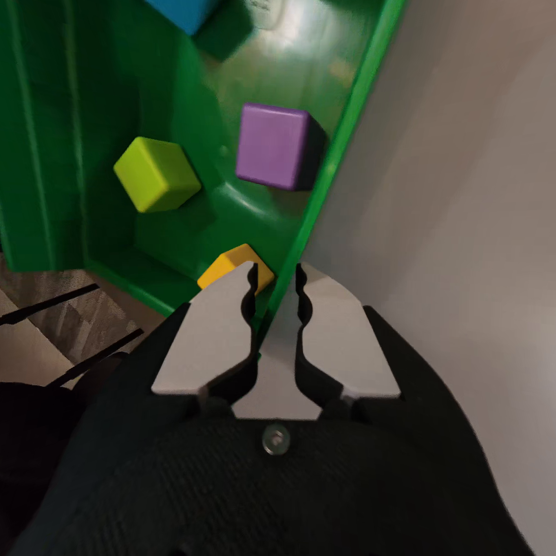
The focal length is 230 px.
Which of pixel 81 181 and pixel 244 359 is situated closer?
pixel 244 359

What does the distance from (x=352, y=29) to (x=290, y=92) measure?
0.148ft

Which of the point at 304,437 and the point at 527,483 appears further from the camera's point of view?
the point at 527,483

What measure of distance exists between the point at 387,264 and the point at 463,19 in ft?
0.452

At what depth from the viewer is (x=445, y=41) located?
0.127 meters

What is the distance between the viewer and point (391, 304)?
7.39 inches

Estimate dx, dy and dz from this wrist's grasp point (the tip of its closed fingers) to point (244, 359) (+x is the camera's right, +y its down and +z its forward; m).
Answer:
(-0.010, 0.032, -0.074)

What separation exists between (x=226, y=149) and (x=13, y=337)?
3240 millimetres

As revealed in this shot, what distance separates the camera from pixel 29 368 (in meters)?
2.265

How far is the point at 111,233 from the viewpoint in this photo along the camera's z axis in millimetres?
234

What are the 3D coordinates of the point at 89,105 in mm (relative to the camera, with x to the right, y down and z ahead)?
(-140, -129, 174)

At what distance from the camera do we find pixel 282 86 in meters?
0.158

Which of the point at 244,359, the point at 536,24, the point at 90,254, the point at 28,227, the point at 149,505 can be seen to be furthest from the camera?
the point at 90,254

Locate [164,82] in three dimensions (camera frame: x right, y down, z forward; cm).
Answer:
(-9.0, -15.6, 18.6)

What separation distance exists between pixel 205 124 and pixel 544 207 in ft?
0.767

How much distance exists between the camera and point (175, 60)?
0.178 m

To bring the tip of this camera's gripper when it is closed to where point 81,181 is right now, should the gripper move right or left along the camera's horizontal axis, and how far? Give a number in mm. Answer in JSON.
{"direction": "left", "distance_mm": 162}

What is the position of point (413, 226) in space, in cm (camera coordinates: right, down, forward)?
(9.5, -3.6, 16.4)

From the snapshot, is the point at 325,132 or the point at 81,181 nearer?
the point at 325,132

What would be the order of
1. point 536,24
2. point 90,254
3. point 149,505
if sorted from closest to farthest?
point 149,505 → point 536,24 → point 90,254

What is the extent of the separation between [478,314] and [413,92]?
153mm

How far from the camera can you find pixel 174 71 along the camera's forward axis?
7.13 inches

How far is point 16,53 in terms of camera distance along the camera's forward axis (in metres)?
0.137

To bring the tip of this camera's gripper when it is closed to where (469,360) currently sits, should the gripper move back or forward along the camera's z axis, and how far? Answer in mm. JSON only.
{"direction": "forward", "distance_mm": 35}

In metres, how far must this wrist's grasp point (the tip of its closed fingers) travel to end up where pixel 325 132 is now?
0.096

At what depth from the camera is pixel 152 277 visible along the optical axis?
23.5cm

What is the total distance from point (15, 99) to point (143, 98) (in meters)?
0.081
